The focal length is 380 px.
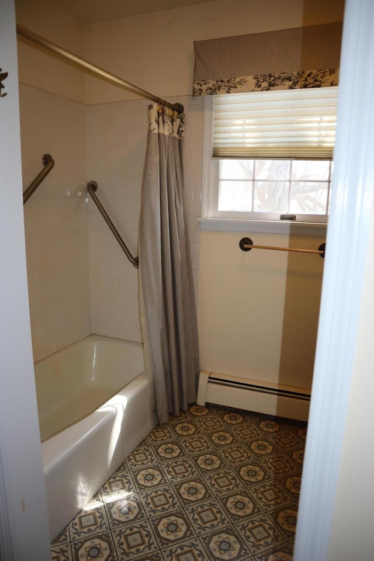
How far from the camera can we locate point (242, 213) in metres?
2.29

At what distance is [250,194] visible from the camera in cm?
228

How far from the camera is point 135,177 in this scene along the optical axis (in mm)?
2449

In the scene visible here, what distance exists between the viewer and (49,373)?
2.29m

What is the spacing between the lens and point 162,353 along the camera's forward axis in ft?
7.13

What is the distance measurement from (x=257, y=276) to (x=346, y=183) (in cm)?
167

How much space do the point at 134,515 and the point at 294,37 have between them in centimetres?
235

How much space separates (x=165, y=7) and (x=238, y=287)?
164cm

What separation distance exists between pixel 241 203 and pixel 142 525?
5.63ft

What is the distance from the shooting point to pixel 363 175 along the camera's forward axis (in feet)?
1.97

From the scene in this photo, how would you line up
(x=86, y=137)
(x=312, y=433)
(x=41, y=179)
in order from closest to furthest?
1. (x=312, y=433)
2. (x=41, y=179)
3. (x=86, y=137)

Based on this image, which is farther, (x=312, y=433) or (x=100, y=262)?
(x=100, y=262)

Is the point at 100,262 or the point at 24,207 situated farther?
the point at 100,262

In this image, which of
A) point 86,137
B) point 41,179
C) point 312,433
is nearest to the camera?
point 312,433

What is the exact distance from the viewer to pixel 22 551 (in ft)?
3.38

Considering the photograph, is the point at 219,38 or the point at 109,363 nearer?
the point at 219,38

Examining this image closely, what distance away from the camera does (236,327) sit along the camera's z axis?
93.4 inches

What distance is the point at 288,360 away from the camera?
2275 mm

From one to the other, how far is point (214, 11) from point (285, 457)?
2.40 m

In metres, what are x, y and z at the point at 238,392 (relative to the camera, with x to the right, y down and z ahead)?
(0.32, 0.69, 2.35)

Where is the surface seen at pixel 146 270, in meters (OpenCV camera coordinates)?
(-0.21, -0.05, 2.03)

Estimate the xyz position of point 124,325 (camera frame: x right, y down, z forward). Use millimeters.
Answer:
(-437, 315, 2666)

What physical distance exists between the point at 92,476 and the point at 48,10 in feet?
7.84
